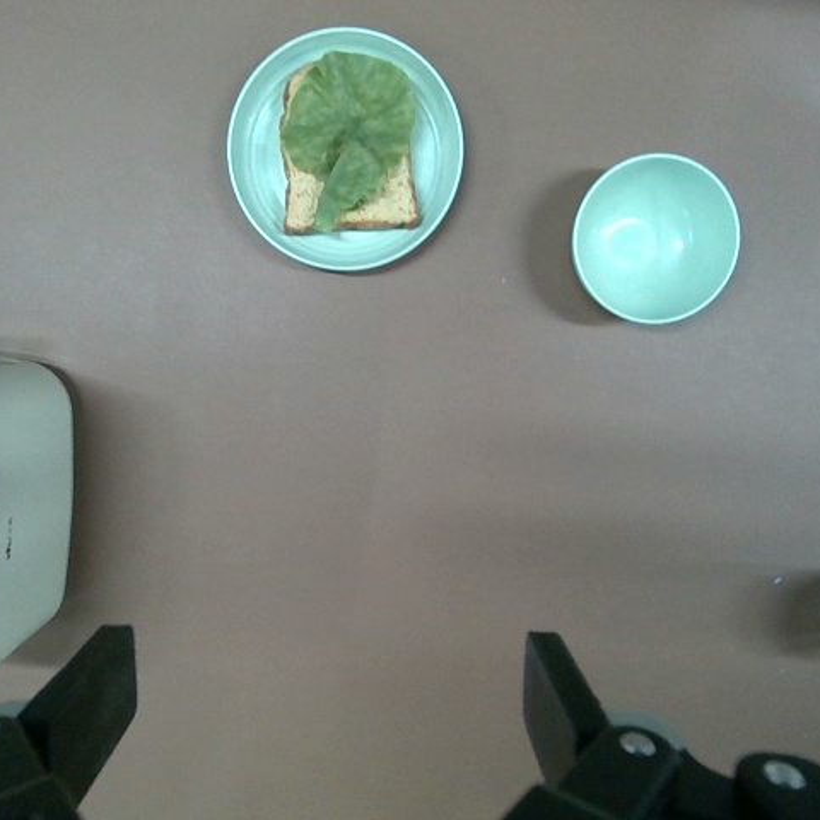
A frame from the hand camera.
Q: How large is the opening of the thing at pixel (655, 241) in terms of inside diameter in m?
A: 0.124
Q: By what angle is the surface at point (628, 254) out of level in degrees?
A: 2
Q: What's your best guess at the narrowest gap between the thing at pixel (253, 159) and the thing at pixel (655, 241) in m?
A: 0.102
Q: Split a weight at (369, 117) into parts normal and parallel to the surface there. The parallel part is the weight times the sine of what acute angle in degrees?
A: 6
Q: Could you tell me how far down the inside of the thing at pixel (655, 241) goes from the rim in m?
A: 0.040
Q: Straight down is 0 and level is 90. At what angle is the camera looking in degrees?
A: 6
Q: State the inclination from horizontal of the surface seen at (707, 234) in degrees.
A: 56
